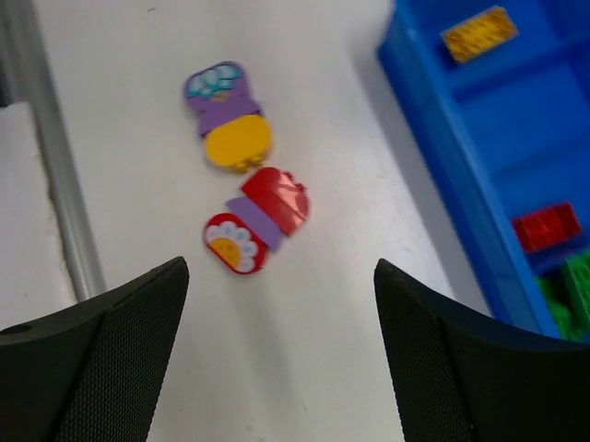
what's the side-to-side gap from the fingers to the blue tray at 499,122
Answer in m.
Close to 0.207 m to the right.
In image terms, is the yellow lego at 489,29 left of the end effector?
no
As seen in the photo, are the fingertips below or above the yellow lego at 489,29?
The fingertips appear below the yellow lego at 489,29 in the photo.
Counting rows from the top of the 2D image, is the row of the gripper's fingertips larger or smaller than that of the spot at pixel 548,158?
The row number is larger for the gripper's fingertips.
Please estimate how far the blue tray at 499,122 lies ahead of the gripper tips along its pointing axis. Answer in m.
I'd say 0.224 m.
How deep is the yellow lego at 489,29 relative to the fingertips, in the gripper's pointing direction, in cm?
Approximately 28.3 cm.
